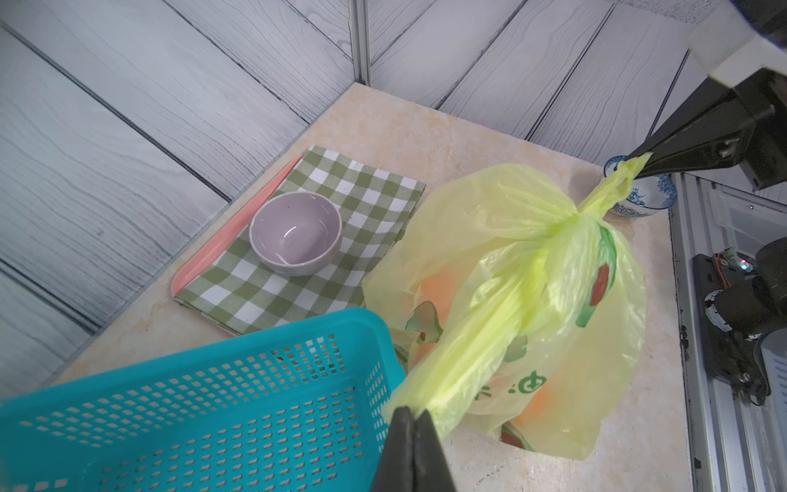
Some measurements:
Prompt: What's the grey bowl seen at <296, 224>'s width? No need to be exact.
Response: 0.11 m

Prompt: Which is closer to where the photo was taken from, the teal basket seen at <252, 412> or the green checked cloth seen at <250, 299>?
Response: the teal basket

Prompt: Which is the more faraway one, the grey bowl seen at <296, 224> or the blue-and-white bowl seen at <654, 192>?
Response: the blue-and-white bowl

